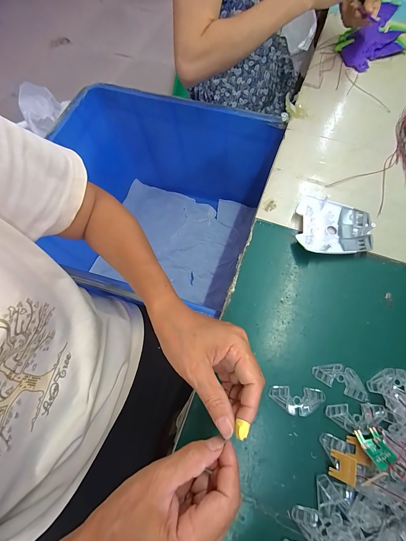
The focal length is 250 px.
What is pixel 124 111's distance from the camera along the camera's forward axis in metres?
0.669

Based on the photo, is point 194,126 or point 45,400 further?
point 194,126

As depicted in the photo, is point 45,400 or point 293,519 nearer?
point 293,519

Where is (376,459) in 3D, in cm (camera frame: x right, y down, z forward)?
(17.7, 19.2, 24.1)

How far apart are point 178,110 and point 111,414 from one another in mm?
657

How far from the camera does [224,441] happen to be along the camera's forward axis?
209mm

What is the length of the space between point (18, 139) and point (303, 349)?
0.378m

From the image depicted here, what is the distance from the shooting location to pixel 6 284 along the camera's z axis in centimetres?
23.5

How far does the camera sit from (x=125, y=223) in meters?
0.326

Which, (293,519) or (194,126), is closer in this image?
(293,519)

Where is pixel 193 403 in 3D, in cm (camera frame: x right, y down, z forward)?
(-0.9, 15.9, 30.2)

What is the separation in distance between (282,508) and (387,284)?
0.304m

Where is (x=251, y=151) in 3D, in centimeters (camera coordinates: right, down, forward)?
(13.3, -31.8, 65.1)

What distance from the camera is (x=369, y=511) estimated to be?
9.39 inches

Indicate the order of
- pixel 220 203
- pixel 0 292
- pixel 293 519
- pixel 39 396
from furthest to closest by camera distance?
pixel 220 203
pixel 39 396
pixel 293 519
pixel 0 292

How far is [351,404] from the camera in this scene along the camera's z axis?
0.286 meters

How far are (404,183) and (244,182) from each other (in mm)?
438

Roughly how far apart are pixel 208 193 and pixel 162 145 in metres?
0.207

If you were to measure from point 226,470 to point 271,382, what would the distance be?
0.133m

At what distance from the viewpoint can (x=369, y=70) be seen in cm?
49.8

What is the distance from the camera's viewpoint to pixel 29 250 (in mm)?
282

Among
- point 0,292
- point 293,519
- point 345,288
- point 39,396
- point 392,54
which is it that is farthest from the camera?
point 392,54

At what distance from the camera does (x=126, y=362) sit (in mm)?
415
